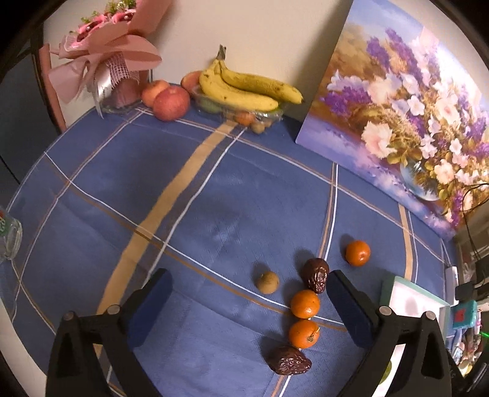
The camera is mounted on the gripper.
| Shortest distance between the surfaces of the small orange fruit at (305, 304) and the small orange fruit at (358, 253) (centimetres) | 8.1 |
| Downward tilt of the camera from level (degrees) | 56 |
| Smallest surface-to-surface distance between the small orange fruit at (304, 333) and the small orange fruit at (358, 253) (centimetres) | 10.4 |
